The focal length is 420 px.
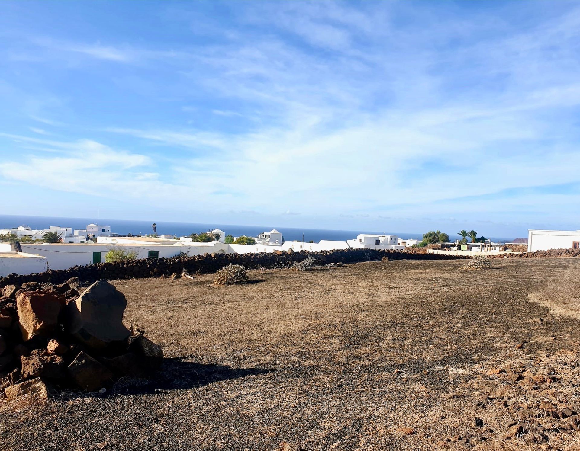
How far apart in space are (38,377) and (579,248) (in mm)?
27199

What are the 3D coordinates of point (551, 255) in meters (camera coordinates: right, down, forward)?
(14.86, 1.71, 23.73)

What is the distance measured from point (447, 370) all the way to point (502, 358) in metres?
0.95

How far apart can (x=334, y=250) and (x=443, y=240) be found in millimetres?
56913

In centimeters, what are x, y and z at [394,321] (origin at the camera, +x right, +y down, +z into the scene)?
(215, 199, 860)

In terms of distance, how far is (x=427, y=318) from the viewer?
8.73 m

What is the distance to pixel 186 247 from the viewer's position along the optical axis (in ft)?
101

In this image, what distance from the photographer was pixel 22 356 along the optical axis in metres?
4.75

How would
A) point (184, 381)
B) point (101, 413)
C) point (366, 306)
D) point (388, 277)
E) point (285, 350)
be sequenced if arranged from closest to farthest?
point (101, 413) → point (184, 381) → point (285, 350) → point (366, 306) → point (388, 277)

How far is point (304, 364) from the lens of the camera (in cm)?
610

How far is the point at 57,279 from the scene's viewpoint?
1706 centimetres

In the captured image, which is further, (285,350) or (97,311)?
(285,350)

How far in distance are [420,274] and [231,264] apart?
328 inches

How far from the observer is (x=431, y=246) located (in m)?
48.2

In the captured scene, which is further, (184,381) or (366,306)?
(366,306)

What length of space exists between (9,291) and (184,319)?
12.8 feet

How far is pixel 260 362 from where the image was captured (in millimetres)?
6191

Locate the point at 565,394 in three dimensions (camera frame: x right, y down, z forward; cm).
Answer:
(292, 179, 443)

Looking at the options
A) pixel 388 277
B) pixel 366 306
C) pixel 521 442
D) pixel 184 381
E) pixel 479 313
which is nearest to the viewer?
pixel 521 442

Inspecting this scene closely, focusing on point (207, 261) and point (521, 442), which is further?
point (207, 261)

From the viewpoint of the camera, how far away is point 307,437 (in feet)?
12.7

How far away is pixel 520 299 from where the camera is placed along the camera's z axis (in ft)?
32.8

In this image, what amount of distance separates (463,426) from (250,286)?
11497mm
